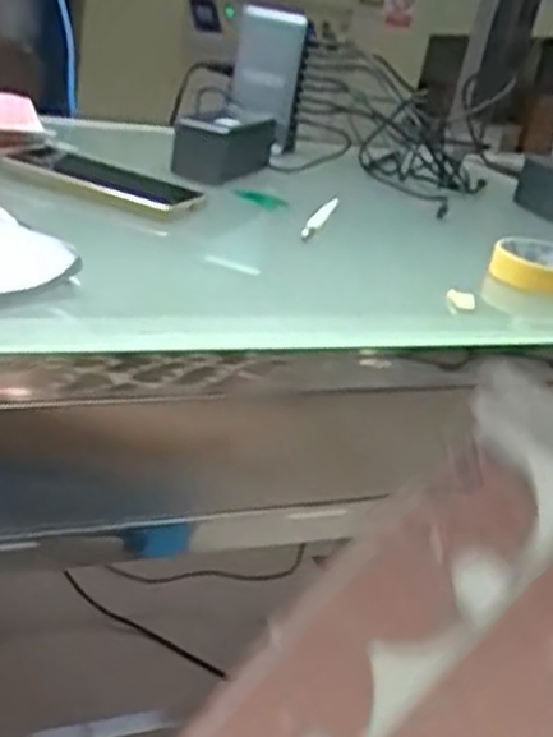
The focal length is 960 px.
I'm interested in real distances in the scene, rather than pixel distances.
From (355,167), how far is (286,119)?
9.6cm

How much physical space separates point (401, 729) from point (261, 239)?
21.39 inches

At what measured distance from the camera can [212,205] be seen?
921mm

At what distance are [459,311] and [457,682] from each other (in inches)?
10.59

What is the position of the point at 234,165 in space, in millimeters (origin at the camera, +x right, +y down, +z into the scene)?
(-41, -186, 931)

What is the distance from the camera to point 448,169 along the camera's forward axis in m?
1.085

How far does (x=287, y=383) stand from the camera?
1.967ft

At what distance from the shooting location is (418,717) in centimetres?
70.2

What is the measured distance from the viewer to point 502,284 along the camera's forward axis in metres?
0.794

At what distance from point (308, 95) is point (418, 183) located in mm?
151

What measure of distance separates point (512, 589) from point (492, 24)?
76.4 centimetres

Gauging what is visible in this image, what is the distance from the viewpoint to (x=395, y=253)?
115.7cm

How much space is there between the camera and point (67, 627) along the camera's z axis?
1337mm

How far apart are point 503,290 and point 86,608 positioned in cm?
81.4

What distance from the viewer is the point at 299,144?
1.107 metres

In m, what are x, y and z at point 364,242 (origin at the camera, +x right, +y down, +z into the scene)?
(0.098, -0.141, 1.136)

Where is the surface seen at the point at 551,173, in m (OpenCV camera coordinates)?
(0.266, -0.187, 0.996)

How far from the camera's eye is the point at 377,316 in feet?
3.930
